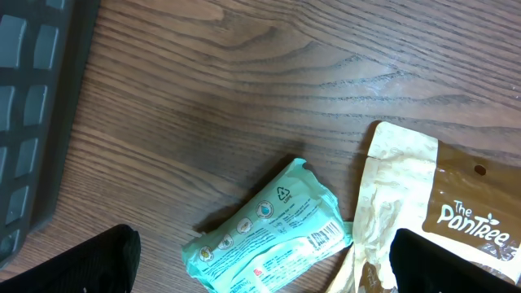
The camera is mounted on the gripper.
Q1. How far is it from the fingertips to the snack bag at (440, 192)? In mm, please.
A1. 140 millimetres in a straight line.

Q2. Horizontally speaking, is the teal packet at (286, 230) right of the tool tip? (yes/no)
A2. yes

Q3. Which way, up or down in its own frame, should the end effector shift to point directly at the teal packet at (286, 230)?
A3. Shift down.

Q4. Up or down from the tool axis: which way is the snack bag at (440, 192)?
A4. Shift down.

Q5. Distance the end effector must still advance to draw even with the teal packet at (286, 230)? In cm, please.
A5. That'd be 8 centimetres.

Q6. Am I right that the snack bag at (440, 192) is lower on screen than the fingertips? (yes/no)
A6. No.

